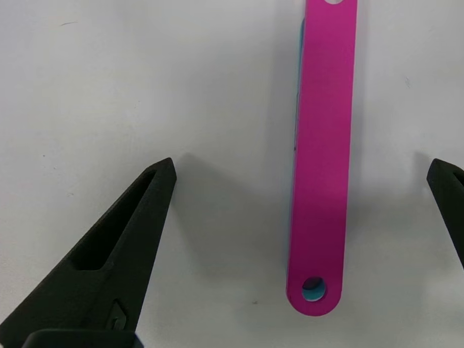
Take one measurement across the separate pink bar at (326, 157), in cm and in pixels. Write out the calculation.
Actual span ≈ 2.0 cm
Opposite edges: (294, 155), (349, 159)
Span in the image = √((349 − 294)² + (159 − 155)²) = 55 px
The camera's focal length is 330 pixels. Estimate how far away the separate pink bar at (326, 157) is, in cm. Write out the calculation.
Depth = focal length × actual span / span in the image = 330 × 2.0 / 55 = 12.0 cm
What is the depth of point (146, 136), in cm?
12.9
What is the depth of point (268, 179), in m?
0.13
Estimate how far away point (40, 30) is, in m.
0.13
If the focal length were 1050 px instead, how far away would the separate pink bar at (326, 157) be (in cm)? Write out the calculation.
Depth = focal length × actual span / span in the image = 1050 × 2.0 / 55 = 38.2 cm
